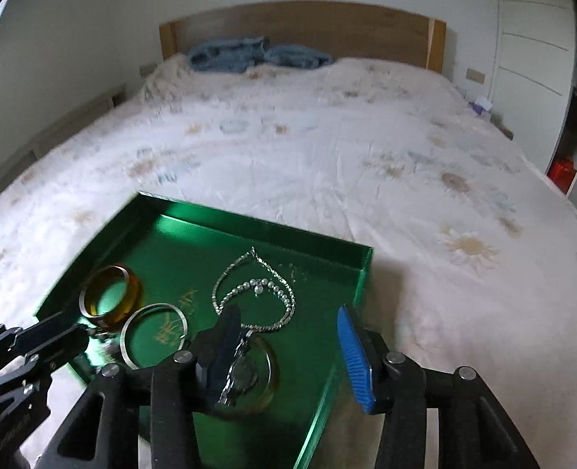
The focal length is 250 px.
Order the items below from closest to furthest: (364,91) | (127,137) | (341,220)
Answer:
1. (341,220)
2. (127,137)
3. (364,91)

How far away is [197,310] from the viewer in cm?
20.8

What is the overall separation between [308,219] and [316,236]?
60mm

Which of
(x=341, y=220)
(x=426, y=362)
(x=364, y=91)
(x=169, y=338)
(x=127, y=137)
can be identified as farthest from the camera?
(x=364, y=91)

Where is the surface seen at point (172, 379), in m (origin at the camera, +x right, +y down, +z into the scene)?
(-0.035, 0.044, 0.061)

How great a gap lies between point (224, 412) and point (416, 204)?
31.7 centimetres

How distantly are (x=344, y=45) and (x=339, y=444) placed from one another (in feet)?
5.38

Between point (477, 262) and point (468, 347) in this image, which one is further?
point (477, 262)

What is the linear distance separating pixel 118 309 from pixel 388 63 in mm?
1460

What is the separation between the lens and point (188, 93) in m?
0.95

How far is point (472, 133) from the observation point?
0.56m

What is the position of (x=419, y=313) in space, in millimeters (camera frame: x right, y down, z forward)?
(116, 69, 193)

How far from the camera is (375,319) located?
19.6cm

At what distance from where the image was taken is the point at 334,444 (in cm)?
12.7

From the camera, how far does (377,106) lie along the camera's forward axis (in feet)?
2.17

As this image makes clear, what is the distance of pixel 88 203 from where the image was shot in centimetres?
34.3

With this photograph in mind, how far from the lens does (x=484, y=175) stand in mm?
378

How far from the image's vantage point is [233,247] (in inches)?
10.21

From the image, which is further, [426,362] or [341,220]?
[341,220]

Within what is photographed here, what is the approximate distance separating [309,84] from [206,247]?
2.957 ft

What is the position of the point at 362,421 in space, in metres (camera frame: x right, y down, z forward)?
(0.053, 0.133, 0.137)

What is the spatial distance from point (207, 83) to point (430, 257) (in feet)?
3.95

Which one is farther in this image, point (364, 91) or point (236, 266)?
point (364, 91)
